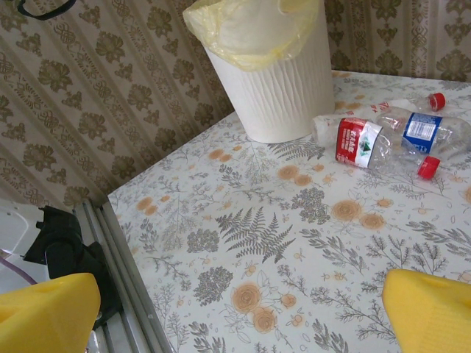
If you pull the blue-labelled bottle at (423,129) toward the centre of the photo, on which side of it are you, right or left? left
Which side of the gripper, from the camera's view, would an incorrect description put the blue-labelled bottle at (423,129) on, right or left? left
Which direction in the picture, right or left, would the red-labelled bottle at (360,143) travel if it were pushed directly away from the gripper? right
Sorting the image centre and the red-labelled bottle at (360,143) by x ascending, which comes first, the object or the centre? the centre
